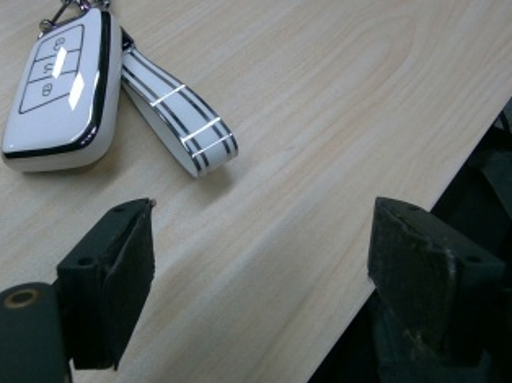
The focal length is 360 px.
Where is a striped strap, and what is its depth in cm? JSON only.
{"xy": [178, 123], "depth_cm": 12.5}
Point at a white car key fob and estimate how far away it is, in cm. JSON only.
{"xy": [59, 90], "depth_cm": 12.5}
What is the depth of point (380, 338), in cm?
12.0
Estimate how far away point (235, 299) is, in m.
0.120
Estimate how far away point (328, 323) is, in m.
0.119
